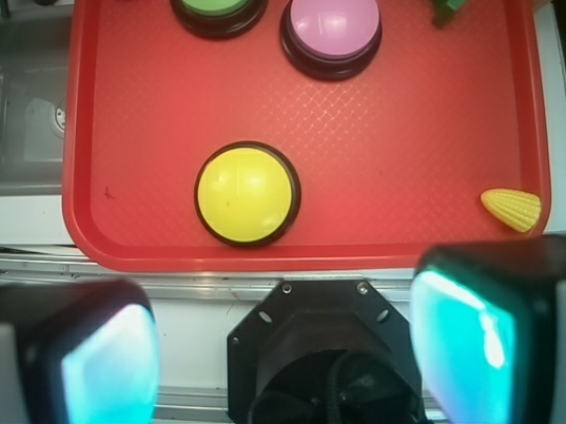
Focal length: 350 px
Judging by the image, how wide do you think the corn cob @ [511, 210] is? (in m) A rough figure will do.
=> About 0.03 meters across.
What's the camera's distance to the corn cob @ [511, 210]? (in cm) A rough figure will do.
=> It's 28 centimeters away.
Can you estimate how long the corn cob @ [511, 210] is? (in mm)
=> Probably 49 millimeters.
